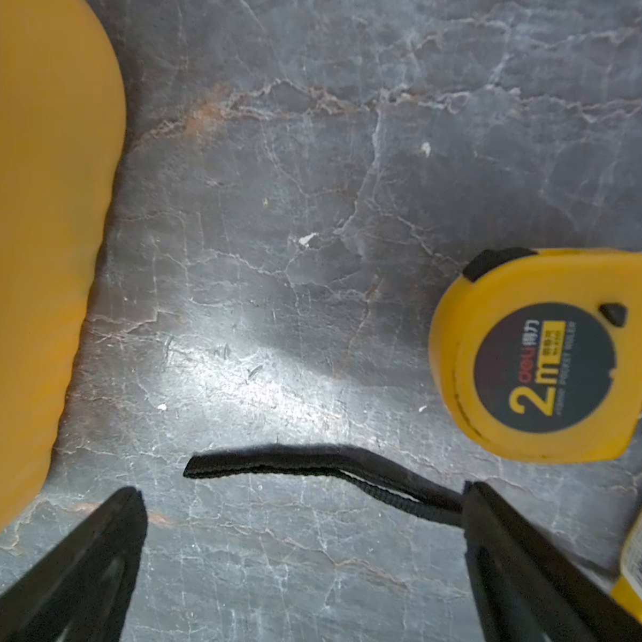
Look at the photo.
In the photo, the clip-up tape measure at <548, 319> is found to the right of the gripper.
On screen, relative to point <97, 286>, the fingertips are lower.
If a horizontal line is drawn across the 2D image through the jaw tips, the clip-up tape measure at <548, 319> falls above it.
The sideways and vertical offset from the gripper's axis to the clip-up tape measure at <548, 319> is 6.6 centimetres to the right and 4.3 centimetres up.
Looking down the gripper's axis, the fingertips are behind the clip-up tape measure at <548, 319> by 2.3 centimetres.
